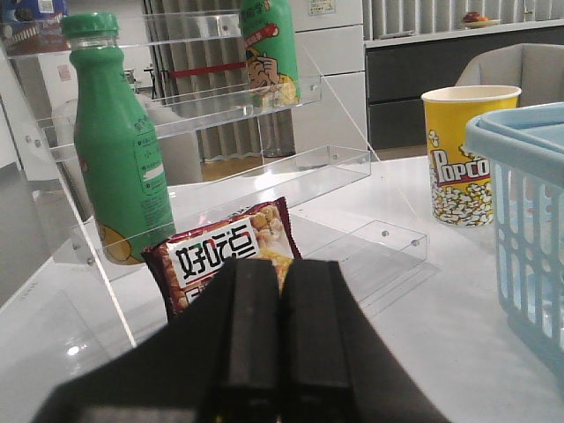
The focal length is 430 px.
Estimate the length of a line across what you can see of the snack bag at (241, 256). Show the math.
True size ≈ 13.2 cm
Edges: (159, 286), (292, 238)
Size in the image = sqrt((292 - 159)^2 + (286 - 238)^2) = 141 px
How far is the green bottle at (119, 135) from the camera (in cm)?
34.0
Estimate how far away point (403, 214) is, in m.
0.668
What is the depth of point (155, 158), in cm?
37.3
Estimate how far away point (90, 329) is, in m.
0.472
